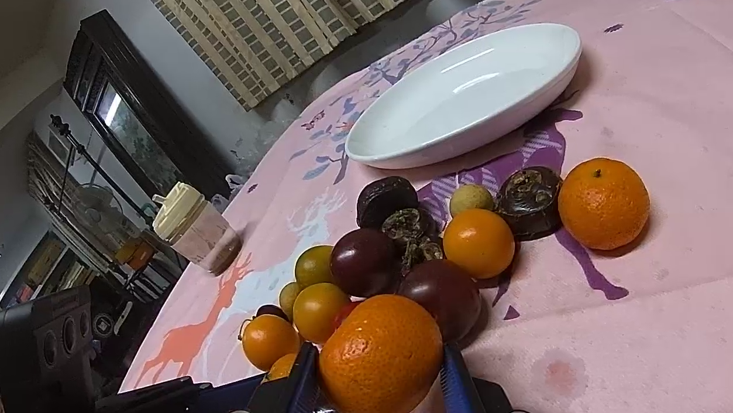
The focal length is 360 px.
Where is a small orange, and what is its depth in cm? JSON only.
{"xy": [477, 238], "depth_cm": 16.3}
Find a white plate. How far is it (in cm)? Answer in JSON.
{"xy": [494, 82], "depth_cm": 32.5}
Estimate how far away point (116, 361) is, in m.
2.97
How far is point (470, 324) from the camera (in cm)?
15.1
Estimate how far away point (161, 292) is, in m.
2.99
